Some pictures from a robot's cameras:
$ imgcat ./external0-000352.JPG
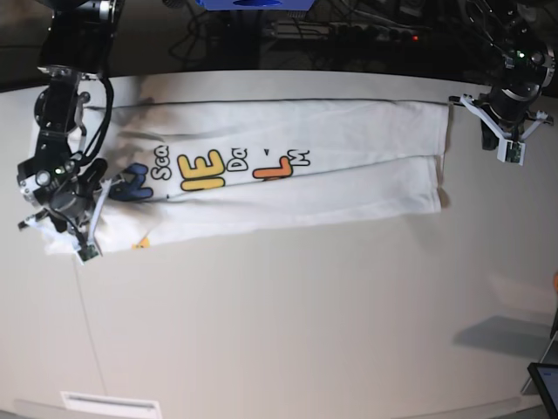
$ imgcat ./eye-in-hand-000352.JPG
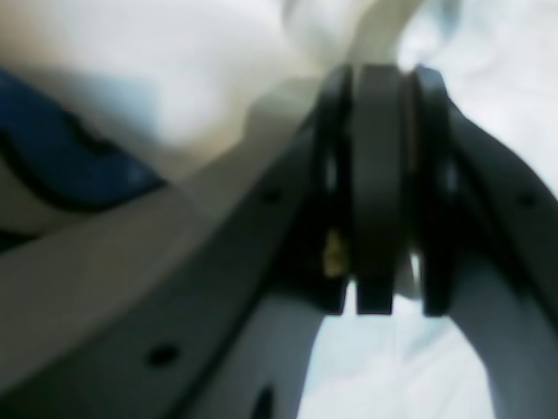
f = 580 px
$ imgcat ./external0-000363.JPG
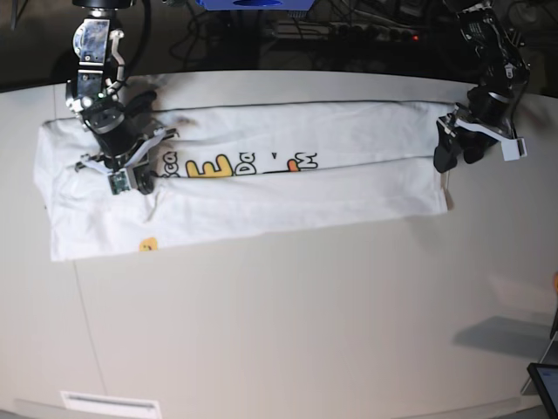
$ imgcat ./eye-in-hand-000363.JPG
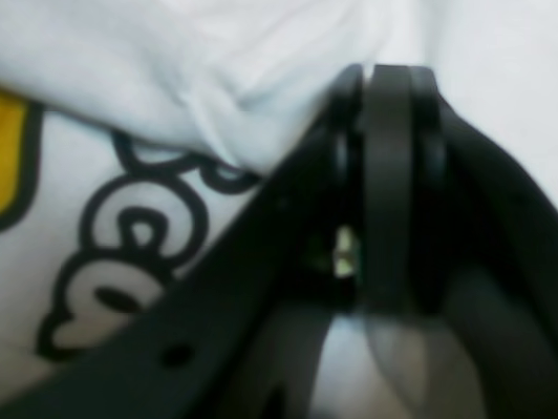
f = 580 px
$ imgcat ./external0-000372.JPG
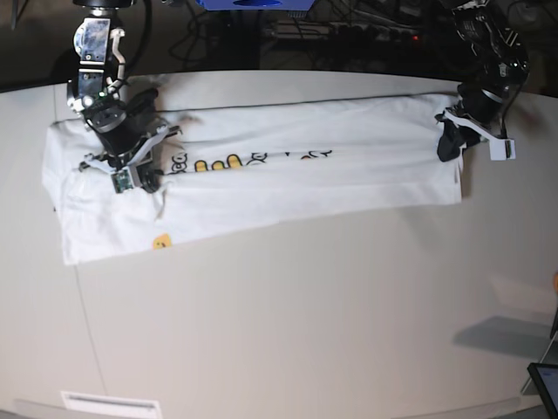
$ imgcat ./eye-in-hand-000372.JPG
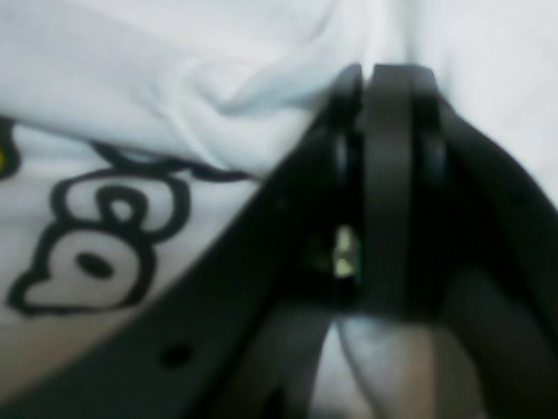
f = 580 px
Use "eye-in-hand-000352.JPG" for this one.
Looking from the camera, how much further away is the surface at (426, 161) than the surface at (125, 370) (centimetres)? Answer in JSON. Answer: {"value_cm": 2.8}
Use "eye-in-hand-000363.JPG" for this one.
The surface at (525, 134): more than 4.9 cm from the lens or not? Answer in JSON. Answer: {"value": true}
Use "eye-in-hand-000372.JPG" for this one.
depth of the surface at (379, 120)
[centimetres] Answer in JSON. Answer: {"value_cm": 9.1}
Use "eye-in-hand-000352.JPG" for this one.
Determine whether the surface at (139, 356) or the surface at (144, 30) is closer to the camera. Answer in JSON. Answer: {"value": "surface at (139, 356)"}
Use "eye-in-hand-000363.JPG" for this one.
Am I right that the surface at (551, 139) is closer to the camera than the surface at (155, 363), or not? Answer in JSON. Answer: {"value": false}
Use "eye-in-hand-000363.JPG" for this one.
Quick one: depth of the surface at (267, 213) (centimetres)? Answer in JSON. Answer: {"value_cm": 8.3}
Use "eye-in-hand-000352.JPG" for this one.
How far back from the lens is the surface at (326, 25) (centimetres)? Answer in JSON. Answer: {"value_cm": 14.0}
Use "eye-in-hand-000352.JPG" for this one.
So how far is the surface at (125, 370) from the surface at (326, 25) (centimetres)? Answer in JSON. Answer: {"value_cm": 10.2}
